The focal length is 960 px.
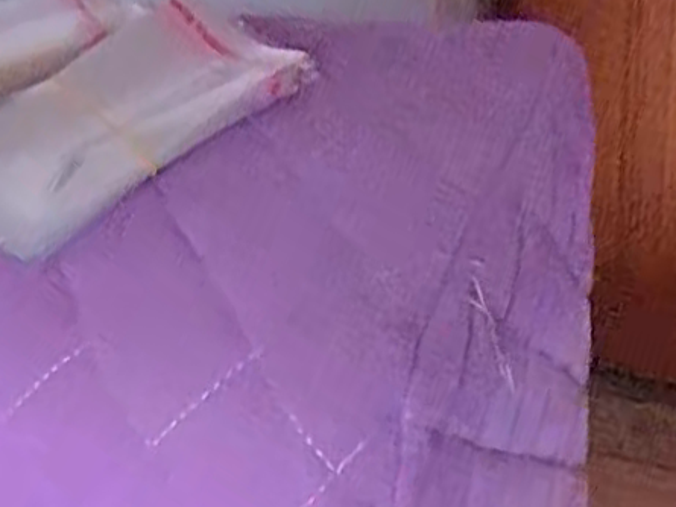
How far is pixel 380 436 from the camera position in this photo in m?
0.198

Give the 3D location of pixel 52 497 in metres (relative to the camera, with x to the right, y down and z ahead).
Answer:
(-0.068, 0.058, 0.228)

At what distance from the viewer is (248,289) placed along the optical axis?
22.2 centimetres

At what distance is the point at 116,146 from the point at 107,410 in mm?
85

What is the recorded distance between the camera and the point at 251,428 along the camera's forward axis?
0.655ft

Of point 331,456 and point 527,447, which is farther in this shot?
point 527,447

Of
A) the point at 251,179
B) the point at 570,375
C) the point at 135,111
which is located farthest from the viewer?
the point at 570,375

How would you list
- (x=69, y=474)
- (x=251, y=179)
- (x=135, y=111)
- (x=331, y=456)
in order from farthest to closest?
1. (x=135, y=111)
2. (x=251, y=179)
3. (x=69, y=474)
4. (x=331, y=456)

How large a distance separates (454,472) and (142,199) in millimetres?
107

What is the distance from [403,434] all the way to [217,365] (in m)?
0.043

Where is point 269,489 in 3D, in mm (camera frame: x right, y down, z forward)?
(-14, 49, 198)

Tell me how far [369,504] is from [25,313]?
99mm

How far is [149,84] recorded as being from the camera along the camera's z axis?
0.967ft

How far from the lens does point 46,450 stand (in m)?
0.225

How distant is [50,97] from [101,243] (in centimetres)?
6.3

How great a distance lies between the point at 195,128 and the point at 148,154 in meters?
0.016

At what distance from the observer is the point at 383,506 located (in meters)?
0.203

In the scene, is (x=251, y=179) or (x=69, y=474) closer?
(x=69, y=474)

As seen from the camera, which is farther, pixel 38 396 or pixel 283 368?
pixel 38 396

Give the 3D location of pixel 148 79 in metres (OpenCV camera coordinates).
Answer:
(-0.059, -0.054, 0.296)

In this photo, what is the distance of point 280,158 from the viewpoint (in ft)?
0.841

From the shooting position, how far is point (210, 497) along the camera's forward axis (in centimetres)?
20.4

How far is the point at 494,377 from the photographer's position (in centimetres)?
23.5
